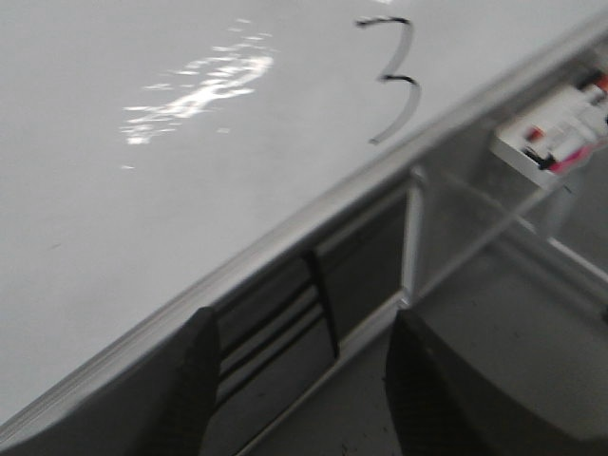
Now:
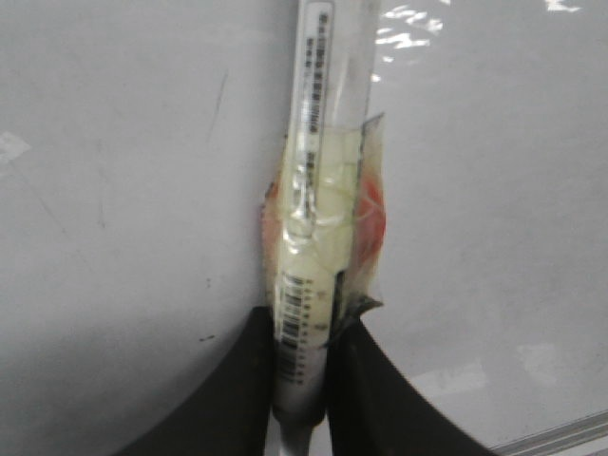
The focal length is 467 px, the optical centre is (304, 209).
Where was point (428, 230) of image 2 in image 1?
[146, 161]
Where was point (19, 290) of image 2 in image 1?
out of view
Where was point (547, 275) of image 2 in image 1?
[214, 166]
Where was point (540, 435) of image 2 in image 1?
[252, 245]
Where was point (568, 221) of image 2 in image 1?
[212, 139]
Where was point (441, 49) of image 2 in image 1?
[115, 82]
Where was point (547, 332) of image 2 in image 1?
[229, 193]
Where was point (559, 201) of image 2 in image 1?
[203, 132]
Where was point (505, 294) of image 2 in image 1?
[198, 180]
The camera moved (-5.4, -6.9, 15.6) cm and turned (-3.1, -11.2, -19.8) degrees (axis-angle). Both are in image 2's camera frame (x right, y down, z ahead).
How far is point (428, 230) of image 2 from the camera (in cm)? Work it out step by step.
Match in image 1: (146, 161)
Lens distortion: small
Corrected for the turn = (146, 161) rotated by (3.1, 11.2, 19.8) degrees = (268, 104)
Disparity in x = 268 - 428 = -160 px
Pixels from centre = 268 - 304 = -36 px
Depth = (focal length * move right - pixels from centre * move ahead) / disparity = (467 * (-5.4) - (-36) * 15.6) / (-160) = (-2521.8 - (-561.6)) / (-160) = -1960.2 / (-160) = 12.3 cm
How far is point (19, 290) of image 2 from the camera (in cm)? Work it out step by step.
Match in image 1: out of view, so can't triangulate
Depth ~ 11.3 cm
